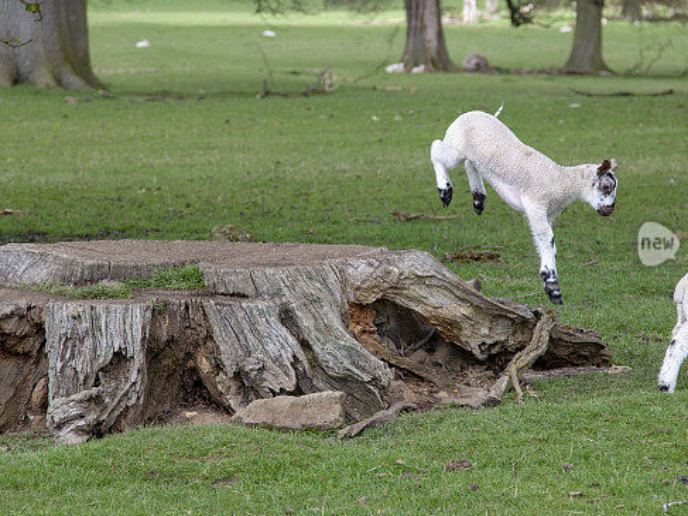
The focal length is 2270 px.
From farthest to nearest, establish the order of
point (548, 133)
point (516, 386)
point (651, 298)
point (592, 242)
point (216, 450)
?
point (548, 133) → point (592, 242) → point (651, 298) → point (516, 386) → point (216, 450)

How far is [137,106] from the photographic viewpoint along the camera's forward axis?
56143mm

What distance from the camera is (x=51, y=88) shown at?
194 feet

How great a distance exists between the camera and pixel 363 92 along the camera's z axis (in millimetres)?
63973

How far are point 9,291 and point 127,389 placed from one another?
1.72 meters

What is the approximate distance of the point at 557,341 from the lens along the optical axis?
17618 mm

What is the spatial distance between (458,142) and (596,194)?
932 millimetres

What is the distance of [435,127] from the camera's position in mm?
48862

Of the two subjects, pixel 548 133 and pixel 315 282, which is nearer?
pixel 315 282

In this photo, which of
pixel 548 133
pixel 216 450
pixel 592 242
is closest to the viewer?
pixel 216 450

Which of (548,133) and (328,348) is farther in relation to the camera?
(548,133)

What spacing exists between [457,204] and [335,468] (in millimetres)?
21653

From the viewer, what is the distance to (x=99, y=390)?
14.8m

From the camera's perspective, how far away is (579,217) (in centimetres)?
3325

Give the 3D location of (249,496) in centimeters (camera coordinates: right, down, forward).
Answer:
(-52, 131, 1254)

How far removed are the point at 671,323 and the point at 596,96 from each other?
4123cm

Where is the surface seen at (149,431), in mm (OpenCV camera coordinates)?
(-1227, 1094, 14344)

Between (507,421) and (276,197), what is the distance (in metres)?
19.8

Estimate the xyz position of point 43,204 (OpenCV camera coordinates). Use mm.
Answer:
(-4404, -786, 33363)

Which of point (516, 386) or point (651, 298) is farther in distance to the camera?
point (651, 298)

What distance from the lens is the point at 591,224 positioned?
3172 cm

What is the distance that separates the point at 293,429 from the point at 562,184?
2.41 meters

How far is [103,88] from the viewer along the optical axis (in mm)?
61884
